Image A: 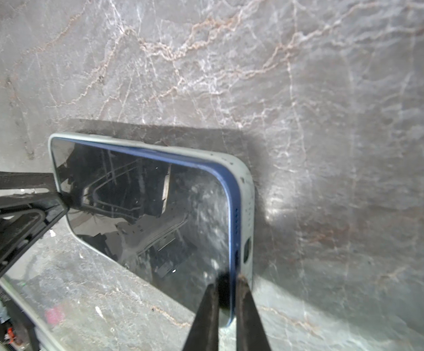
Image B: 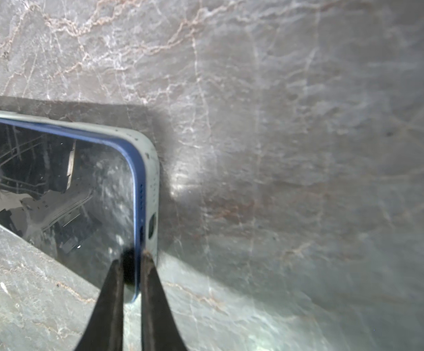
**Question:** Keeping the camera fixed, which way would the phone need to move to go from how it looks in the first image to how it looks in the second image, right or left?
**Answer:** left

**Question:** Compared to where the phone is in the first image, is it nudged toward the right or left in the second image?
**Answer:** left

